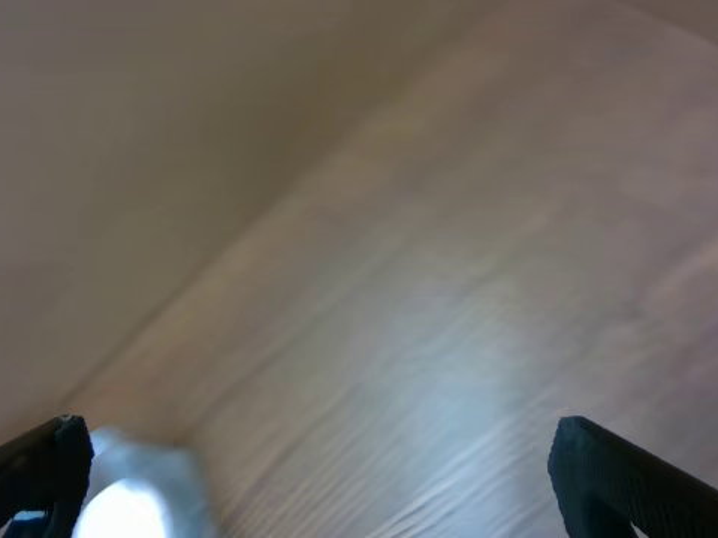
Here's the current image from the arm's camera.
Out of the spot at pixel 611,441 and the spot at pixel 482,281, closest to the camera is the spot at pixel 611,441.
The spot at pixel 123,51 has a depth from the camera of 38.2 centimetres.
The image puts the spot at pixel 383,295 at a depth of 54.4 centimetres.
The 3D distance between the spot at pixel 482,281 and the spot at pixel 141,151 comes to 36.9 centimetres.
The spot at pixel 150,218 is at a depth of 52.3 centimetres.
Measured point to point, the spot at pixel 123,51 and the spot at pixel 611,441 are 43.4 centimetres apart.
